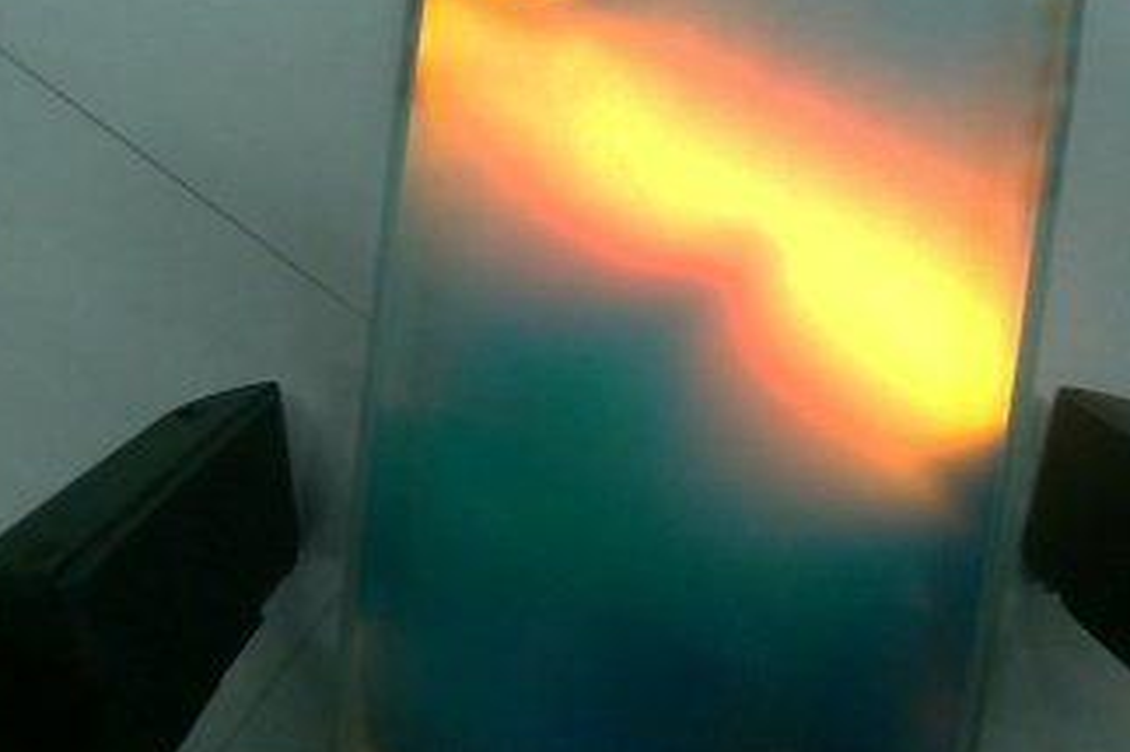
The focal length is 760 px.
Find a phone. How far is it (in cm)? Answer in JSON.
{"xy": [704, 389], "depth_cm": 9.2}
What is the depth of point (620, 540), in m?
0.085
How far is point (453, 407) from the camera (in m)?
0.094
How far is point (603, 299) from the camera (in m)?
0.093
